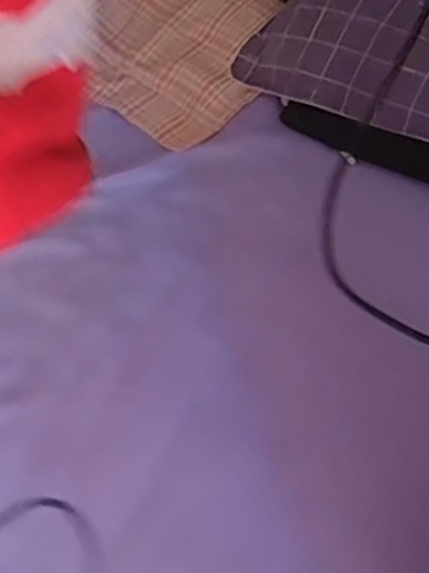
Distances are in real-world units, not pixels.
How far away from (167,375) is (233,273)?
16.7 centimetres

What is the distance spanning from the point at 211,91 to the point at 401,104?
0.325 m

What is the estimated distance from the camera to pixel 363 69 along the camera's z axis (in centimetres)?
103.8

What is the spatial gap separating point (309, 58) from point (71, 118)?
431 mm

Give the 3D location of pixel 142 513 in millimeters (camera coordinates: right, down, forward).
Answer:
(-70, 229, 858)

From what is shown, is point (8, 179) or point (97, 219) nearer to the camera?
point (8, 179)

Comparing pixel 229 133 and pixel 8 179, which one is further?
pixel 229 133

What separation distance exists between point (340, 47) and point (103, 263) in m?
0.464

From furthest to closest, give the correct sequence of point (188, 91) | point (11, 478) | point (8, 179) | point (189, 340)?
point (188, 91)
point (189, 340)
point (11, 478)
point (8, 179)

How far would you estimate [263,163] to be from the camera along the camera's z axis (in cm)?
111.1

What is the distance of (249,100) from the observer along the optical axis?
1.174 metres

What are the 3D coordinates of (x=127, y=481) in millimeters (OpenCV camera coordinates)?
(-89, 203, 886)

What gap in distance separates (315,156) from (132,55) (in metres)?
0.378

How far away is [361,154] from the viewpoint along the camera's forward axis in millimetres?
1088

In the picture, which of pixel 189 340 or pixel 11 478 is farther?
pixel 189 340

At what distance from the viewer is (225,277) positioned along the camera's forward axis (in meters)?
1.064

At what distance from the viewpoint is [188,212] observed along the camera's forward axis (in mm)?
1089

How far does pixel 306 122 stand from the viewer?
1.117 metres

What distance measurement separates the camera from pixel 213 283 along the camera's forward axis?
106.1 cm

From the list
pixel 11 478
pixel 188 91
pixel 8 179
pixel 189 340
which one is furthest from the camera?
pixel 188 91

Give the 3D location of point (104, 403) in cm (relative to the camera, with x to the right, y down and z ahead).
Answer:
(-12.8, 13.2, 96.6)

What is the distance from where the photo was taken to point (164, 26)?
4.106 ft

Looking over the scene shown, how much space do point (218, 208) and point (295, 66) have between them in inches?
10.00
